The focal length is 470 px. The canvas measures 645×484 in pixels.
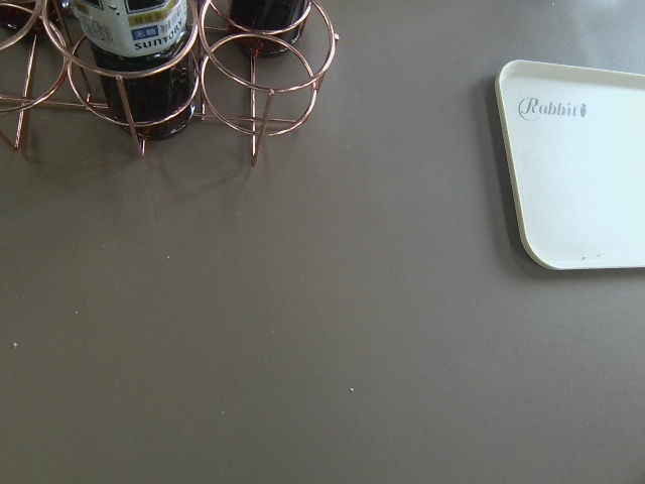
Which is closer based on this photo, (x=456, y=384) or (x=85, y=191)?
(x=85, y=191)

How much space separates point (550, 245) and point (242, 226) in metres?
0.289

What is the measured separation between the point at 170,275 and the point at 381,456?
0.694 feet

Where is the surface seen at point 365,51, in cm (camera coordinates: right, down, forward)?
(4.0, -18.4, 44.8)

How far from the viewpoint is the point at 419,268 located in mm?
407

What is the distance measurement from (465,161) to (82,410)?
0.377 m

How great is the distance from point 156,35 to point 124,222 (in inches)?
5.72

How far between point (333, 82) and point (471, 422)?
32.0 centimetres

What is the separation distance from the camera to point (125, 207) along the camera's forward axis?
0.357 meters

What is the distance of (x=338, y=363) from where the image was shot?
0.369 metres

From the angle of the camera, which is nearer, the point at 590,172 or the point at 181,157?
the point at 181,157

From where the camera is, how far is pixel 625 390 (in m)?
0.429

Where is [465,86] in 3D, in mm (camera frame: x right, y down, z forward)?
(142, -158, 468)

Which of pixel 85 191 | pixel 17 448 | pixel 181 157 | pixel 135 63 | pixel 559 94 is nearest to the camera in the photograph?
pixel 135 63

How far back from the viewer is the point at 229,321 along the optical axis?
356 millimetres

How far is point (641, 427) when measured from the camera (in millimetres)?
424

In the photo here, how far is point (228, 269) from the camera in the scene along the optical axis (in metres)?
0.365

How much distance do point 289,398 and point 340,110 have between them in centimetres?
25.2

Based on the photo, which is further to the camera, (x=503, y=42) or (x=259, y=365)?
(x=503, y=42)

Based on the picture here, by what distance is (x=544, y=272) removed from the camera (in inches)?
17.24

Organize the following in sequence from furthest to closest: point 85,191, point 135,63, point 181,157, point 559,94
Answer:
point 559,94
point 181,157
point 85,191
point 135,63

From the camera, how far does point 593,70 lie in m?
0.504

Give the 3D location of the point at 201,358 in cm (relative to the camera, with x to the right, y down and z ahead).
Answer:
(-8.9, 8.3, 34.4)
